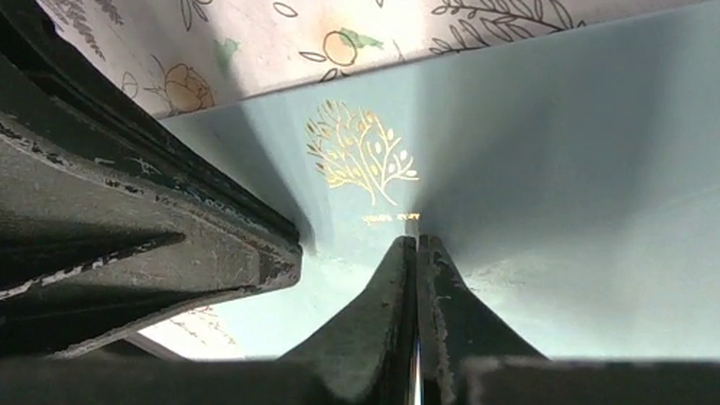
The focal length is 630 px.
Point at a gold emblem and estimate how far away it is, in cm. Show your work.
Pixel: (354, 142)
Edge pixels: (317, 118), (390, 184)
Span in the image = √((390 - 317)² + (184 - 118)²) = 98 px
Actual span ≈ 2.3 cm
Depth = focal length · actual span / span in the image = 630 · 2.3 / 98 = 14.8 cm
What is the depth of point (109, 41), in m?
0.172
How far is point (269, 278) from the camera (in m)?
0.166
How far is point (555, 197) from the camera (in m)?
0.124
